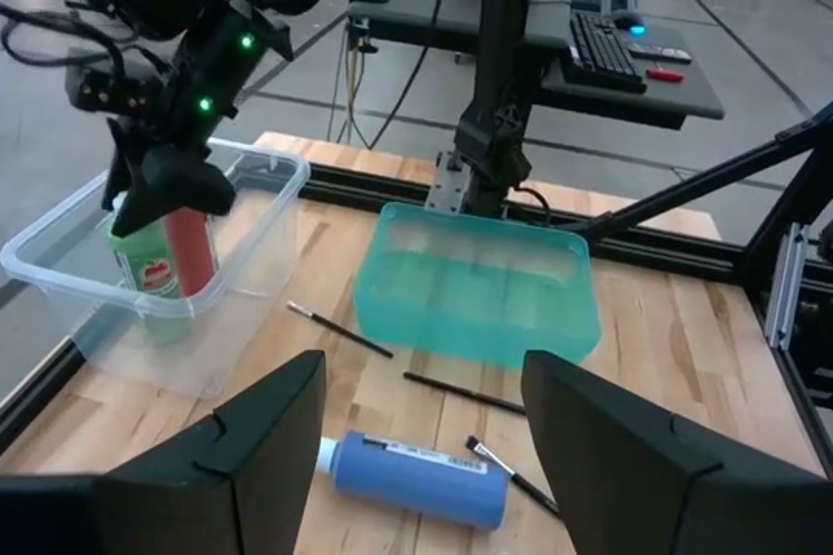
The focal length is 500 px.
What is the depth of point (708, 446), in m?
0.07
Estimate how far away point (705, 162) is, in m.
2.73
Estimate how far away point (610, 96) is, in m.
1.00
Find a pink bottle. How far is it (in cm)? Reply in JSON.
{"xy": [198, 253], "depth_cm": 49.5}
